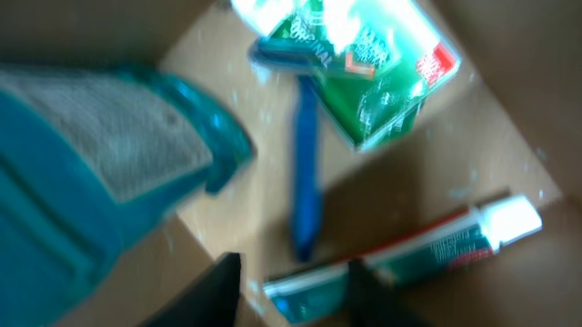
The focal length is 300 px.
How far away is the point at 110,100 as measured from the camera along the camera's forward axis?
0.10 m

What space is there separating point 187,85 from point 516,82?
14.7cm

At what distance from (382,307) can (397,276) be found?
4.45 inches

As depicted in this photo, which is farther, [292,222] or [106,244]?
[292,222]

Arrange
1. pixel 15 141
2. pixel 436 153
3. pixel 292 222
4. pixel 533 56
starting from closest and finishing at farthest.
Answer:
pixel 15 141, pixel 533 56, pixel 436 153, pixel 292 222

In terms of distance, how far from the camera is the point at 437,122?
142 mm

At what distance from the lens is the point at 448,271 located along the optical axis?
0.516 ft

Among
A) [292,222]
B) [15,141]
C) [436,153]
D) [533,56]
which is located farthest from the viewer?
[292,222]

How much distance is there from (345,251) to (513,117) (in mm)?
106

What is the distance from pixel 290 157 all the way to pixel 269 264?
0.228ft

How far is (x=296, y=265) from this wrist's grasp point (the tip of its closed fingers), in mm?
87

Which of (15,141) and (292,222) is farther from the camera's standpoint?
(292,222)

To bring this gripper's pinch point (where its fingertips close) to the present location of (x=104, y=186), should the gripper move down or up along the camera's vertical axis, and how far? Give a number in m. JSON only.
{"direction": "up", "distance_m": 0.028}

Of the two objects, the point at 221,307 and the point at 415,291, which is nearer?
the point at 221,307

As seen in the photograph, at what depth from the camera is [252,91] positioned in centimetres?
15.8

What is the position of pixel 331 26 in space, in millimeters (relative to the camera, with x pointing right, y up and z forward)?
(16, 55, 118)

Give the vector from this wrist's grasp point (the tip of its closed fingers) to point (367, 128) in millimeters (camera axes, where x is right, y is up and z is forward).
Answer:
(34, 49, 34)

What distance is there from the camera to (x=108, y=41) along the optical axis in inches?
4.63

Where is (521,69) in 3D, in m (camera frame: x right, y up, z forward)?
(0.084, 0.035, 0.107)

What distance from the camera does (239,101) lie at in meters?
0.16

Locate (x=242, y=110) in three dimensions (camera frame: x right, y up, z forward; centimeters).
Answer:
(-2.7, 2.9, 16.1)

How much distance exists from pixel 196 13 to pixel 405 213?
147 millimetres

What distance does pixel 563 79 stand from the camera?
0.09 meters

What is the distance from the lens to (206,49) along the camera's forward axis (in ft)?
0.52

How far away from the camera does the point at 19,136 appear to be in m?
0.07

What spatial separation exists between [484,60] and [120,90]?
0.15m

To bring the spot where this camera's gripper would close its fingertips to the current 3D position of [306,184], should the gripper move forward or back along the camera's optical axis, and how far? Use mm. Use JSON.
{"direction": "forward", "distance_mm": 63}
